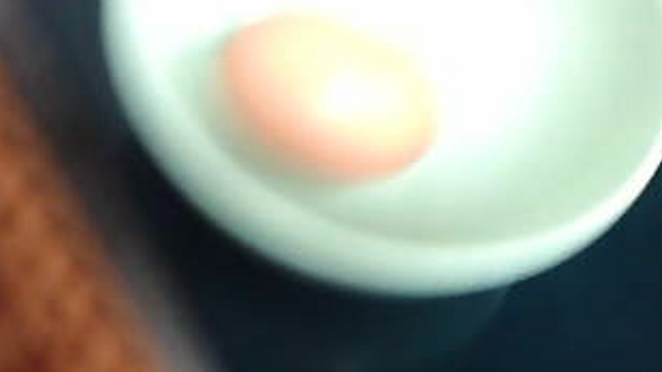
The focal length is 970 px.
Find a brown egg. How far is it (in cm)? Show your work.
Position in the image: (338, 103)
Opposite edges: (222, 61), (434, 136)
Size in pixels = sqrt((434 - 222)^2 + (136 - 61)^2) = 225 px
Physical size: about 6.2 cm
Depth = focal length * physical size / size in pixels = 970 * 6.2 / 225 = 26.7 cm
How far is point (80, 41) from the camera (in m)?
0.282
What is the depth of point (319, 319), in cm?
26.7
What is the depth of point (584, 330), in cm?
27.8
